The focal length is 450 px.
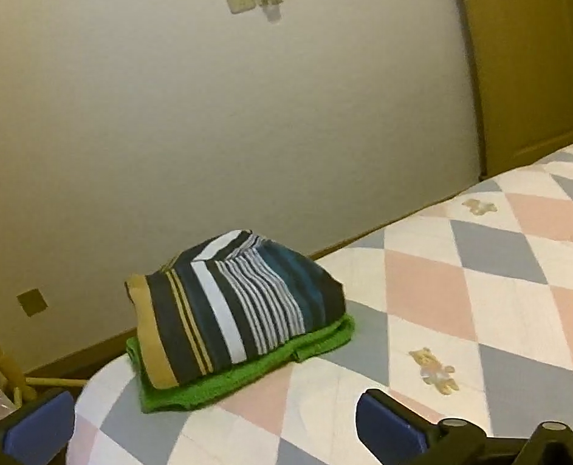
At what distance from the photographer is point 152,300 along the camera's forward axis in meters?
0.619

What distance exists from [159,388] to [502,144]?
183.8 centimetres

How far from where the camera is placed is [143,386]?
53.7 cm

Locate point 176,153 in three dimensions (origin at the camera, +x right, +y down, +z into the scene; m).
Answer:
(-0.364, -0.273, 1.495)

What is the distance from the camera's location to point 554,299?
0.526 m

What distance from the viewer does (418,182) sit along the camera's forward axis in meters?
1.880

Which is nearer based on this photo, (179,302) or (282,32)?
(179,302)

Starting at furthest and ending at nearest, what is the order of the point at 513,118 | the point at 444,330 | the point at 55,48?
1. the point at 513,118
2. the point at 55,48
3. the point at 444,330

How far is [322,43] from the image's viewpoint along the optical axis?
1540mm

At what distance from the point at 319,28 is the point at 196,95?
507mm

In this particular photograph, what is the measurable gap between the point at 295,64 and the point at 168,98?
45.8 cm

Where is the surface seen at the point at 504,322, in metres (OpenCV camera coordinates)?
(0.286, 0.106, 0.535)

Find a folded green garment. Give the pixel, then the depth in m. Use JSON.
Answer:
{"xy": [247, 372], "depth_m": 0.539}

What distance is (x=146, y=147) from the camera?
1.454 meters

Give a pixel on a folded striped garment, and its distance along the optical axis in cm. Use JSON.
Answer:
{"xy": [234, 305], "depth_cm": 56.7}

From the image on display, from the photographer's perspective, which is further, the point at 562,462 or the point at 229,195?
the point at 229,195

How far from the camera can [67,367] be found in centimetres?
155.3

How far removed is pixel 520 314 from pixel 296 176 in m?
1.220

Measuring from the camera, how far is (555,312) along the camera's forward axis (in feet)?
1.679

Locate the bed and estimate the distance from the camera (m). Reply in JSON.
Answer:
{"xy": [520, 317], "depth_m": 0.529}
